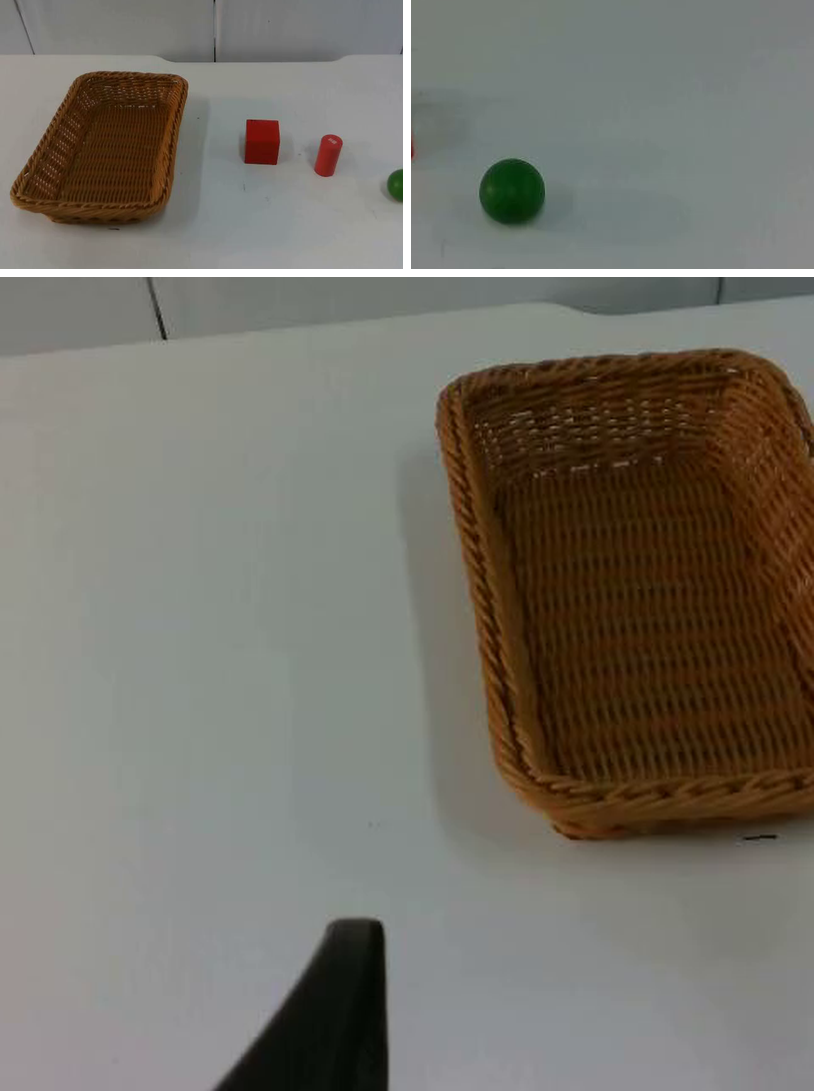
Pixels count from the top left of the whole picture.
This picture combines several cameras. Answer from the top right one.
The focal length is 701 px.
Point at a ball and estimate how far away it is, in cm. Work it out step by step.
Location: (511, 190)
Edges: (511, 159), (511, 225)
Size in the image = 225 - 159 = 66 px
Actual size: about 4.4 cm
Depth = focal length * actual size / size in the image = 701 * 4.4 / 66 = 46.7 cm
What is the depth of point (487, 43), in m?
0.598
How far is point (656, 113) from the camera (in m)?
0.539
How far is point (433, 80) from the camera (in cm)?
56.8
